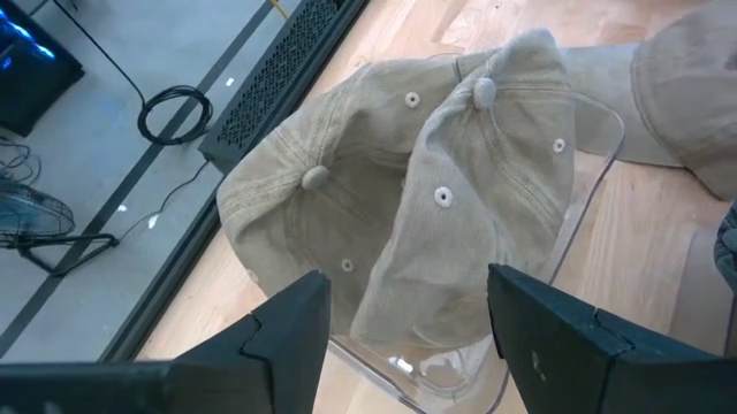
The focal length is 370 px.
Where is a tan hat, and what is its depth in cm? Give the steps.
Position in the image: (324, 194)
Edge pixels: (232, 243), (573, 173)
Size in pixels = √((573 - 232)² + (243 - 173)²) = 348 px
True size ≈ 19.4 cm
Distance = focal length × true size / size in pixels = 370 × 19.4 / 348 = 20.6 cm
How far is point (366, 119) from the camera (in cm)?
20.3
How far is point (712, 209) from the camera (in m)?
0.335
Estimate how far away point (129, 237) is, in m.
1.479
